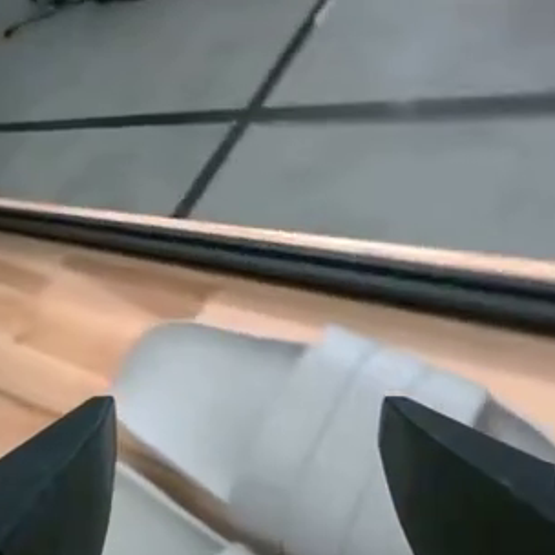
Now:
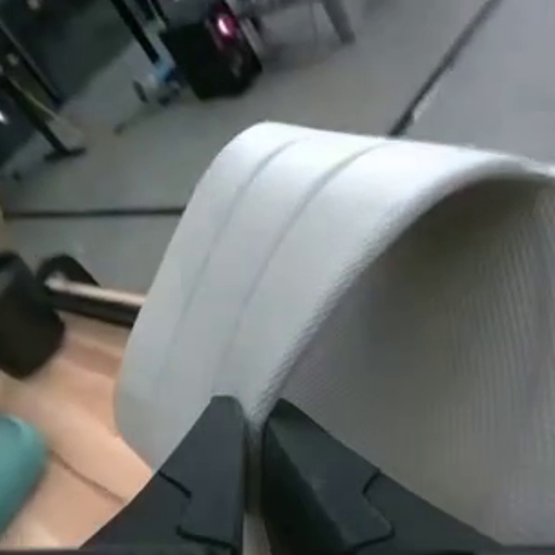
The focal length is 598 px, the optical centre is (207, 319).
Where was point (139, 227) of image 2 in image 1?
[39, 141]
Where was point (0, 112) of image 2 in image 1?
out of view
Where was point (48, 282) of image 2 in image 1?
out of view
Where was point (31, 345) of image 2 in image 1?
out of view
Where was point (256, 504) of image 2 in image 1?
on the gripper
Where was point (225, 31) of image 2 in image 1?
out of view
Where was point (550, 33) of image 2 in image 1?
out of view
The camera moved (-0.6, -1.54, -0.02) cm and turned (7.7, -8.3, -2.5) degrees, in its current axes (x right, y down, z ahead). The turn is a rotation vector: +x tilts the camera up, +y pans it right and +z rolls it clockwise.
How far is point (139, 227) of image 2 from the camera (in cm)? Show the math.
Match in image 1: (39, 141)
Lens distortion: small
Corrected for the turn = (39, 141) rotated by (-7.7, 8.3, 2.5) degrees = (139, 225)
Disparity in y = 225 - 227 = -2 px, too small to triangulate
Depth by eye ≈ 307.6 cm
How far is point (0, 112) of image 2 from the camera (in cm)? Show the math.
Match in image 1: out of view, so can't triangulate
Depth by eye ≈ 467.6 cm
